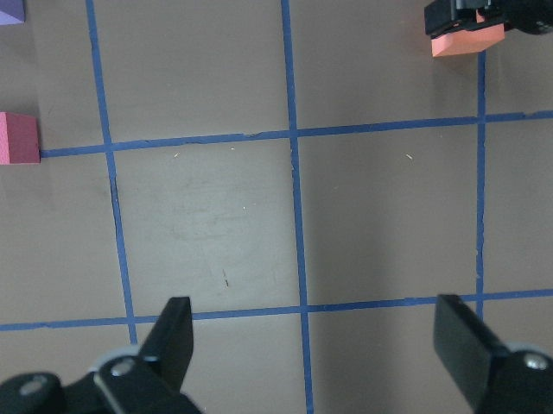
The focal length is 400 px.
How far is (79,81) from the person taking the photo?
20.21 inches

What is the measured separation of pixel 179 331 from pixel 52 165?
19.45 inches

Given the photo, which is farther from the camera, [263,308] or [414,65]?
[263,308]

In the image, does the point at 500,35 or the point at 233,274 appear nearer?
the point at 500,35

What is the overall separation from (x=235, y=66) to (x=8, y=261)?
406 mm

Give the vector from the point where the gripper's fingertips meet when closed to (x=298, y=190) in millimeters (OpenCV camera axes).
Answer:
(8, -59, 373)

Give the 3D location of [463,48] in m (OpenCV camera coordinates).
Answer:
(0.210, -0.183, 0.470)

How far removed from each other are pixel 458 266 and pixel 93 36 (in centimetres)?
55.9

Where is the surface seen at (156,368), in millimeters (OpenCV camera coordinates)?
(-34, 44, 108)

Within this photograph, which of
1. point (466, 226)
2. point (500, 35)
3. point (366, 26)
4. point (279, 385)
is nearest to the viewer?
point (500, 35)

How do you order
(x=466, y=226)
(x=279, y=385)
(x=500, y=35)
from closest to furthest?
(x=500, y=35)
(x=466, y=226)
(x=279, y=385)

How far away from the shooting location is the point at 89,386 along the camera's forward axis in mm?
96

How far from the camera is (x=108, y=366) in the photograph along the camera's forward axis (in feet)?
0.322

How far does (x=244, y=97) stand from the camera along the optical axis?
51.4 centimetres

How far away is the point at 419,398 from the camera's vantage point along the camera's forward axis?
575mm

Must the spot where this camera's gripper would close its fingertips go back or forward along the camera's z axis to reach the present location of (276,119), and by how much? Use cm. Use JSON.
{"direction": "forward", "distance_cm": 35.9}

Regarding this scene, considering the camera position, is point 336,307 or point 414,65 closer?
point 414,65

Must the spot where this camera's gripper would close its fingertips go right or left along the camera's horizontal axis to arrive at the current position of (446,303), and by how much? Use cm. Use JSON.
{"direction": "right", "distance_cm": 4.3}

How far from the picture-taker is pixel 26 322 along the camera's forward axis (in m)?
0.563

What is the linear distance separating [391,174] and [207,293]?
0.967 feet

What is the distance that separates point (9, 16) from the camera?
0.486 m

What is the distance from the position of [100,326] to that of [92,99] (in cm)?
30.9

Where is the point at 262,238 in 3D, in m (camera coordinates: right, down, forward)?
(-0.029, 0.044, 0.542)

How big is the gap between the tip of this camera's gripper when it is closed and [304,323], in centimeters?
41.9

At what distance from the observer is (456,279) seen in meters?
0.548

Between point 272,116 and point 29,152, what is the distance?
0.311 meters

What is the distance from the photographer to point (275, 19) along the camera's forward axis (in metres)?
0.500
